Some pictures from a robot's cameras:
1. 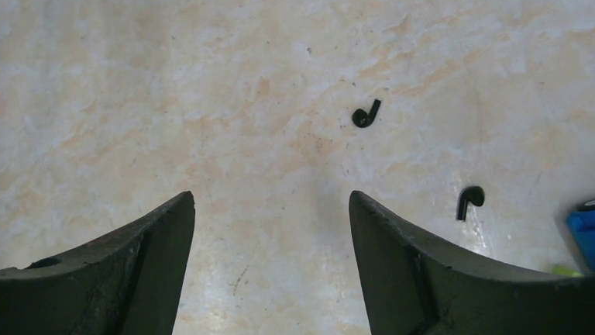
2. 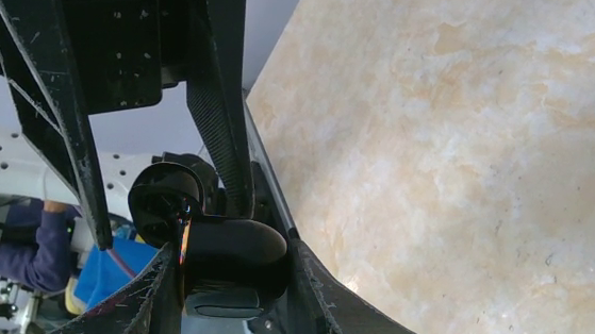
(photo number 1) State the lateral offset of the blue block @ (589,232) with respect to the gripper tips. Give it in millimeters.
right: 218 mm
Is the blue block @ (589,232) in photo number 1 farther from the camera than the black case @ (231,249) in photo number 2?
yes
